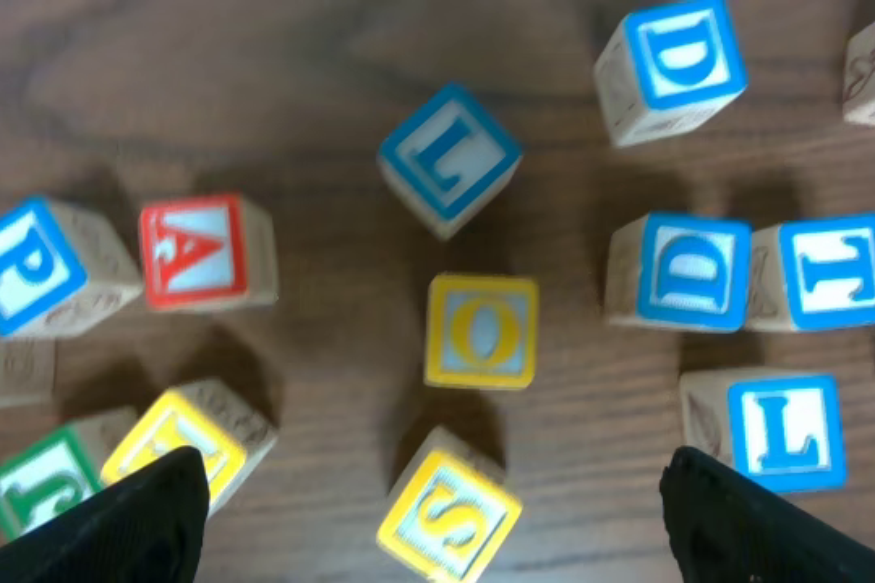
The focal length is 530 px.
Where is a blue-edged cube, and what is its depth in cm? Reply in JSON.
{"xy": [451, 154], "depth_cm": 14.8}
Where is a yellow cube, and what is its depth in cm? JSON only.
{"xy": [483, 308], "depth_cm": 14.5}
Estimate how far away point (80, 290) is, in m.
0.148
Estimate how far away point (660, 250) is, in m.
0.146
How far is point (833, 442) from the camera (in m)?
0.142
